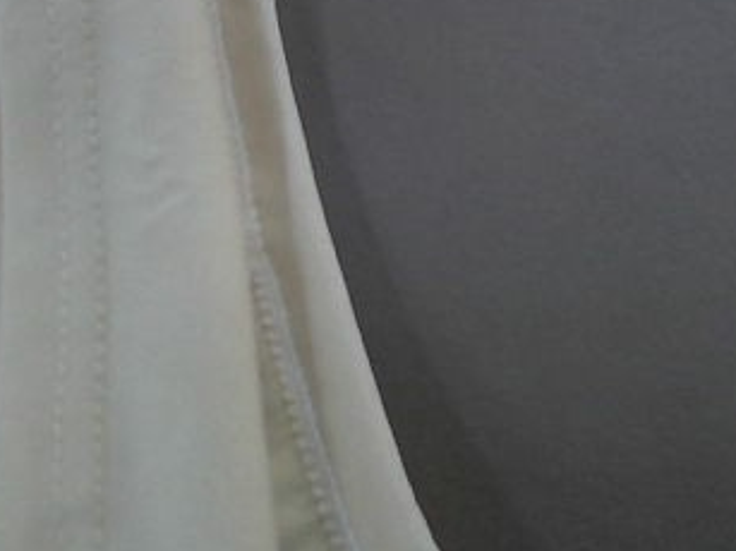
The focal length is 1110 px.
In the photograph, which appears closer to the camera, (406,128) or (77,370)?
(77,370)

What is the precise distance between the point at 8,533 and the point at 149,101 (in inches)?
2.94

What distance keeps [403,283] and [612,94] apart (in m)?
0.051

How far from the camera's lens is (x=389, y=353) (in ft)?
0.642

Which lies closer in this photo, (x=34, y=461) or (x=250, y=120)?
(x=34, y=461)

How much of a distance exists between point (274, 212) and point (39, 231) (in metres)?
0.041

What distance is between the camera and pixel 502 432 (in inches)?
7.53

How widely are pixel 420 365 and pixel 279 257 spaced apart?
32 mm

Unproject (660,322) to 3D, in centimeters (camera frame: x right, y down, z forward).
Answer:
(5.0, 0.8, 19.1)

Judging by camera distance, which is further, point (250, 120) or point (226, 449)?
point (250, 120)

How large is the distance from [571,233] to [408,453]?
0.048 meters

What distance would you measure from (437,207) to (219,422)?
2.19 inches

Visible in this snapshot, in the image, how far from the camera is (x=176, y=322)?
180mm

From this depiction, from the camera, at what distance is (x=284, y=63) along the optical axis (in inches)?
7.98

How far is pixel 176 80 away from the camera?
191mm

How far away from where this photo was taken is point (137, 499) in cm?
17.4

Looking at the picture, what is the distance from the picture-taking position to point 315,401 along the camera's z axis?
0.631ft

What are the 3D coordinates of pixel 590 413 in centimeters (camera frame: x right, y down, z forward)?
(3.7, 2.3, 19.0)

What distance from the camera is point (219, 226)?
187mm

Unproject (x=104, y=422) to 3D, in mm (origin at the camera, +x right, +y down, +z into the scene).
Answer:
(-42, 23, 178)

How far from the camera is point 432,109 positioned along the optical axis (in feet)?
0.667
